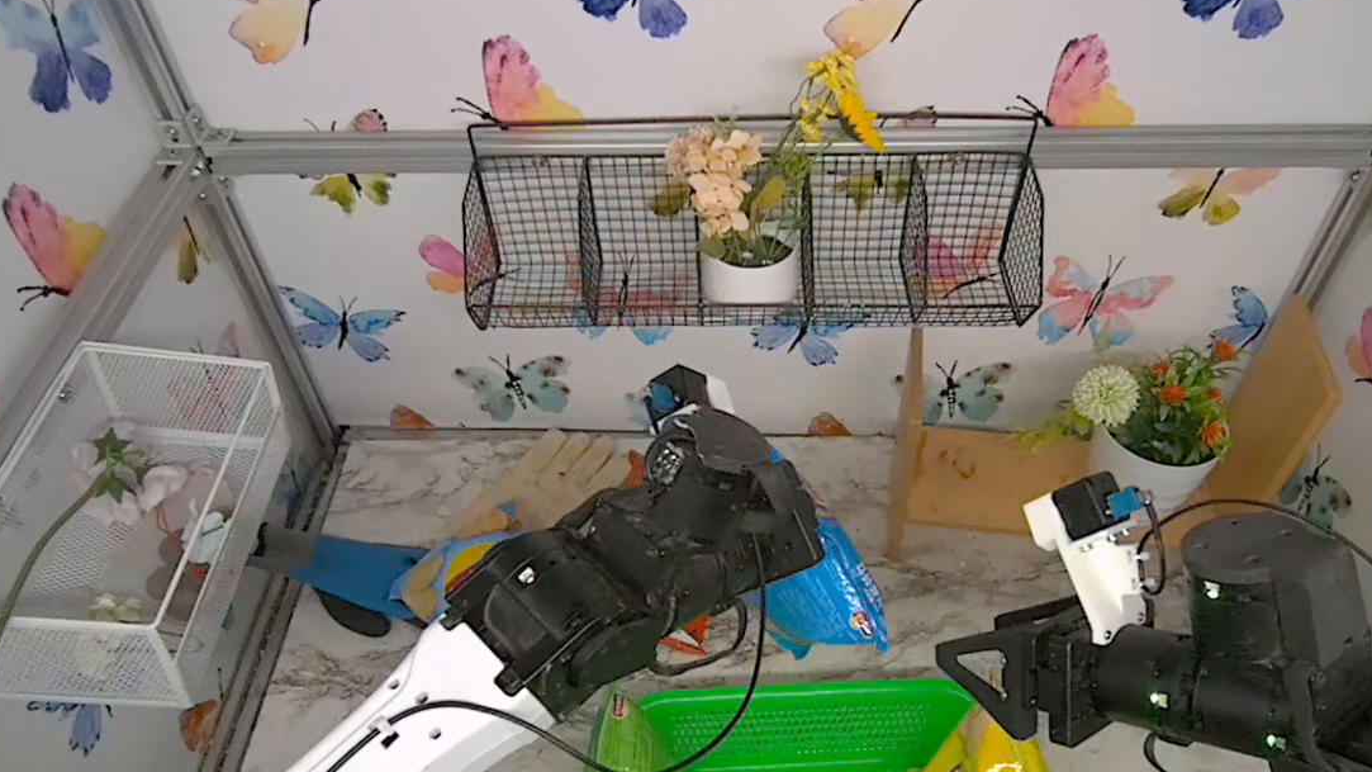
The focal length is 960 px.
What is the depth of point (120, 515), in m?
0.757
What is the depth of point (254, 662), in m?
1.073
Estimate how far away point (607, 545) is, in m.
0.492
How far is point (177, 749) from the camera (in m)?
0.980
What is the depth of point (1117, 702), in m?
0.531
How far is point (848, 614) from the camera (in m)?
0.687
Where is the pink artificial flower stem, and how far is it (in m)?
(120, 486), 0.758 m
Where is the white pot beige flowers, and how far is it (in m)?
(741, 261), 0.933 m
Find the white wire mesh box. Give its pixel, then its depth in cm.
(113, 562), 72.7 cm
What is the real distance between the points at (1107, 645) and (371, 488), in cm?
93.0
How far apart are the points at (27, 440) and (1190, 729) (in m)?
0.782
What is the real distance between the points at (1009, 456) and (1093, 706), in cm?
58.5
